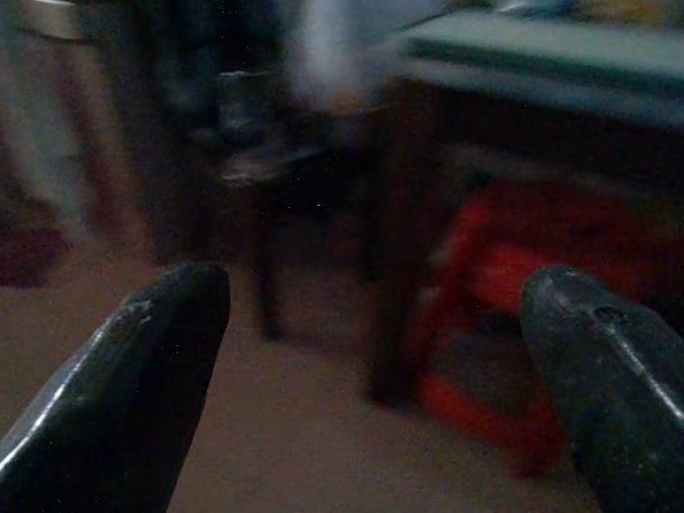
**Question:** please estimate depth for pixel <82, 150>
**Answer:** The range from the camera to pixel <82, 150> is 110.7 cm.

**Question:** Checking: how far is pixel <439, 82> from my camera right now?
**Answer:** From the lens, pixel <439, 82> is about 51.2 cm away.

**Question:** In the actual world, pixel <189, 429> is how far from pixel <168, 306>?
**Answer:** A straight line from pixel <189, 429> to pixel <168, 306> would be 2.2 cm long.

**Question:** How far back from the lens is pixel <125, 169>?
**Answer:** The distance between the lens and pixel <125, 169> is 105.6 cm.

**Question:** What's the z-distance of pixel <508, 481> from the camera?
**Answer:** The z-distance from the camera to pixel <508, 481> is 81.8 cm.

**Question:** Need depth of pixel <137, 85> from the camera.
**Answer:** The camera sees pixel <137, 85> at a depth of 98.6 cm.

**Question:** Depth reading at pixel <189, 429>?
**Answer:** From where the picture was taken, pixel <189, 429> is about 7.8 cm away.

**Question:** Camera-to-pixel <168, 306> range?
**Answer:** Along the camera's viewing axis, pixel <168, 306> is 7.3 cm out.

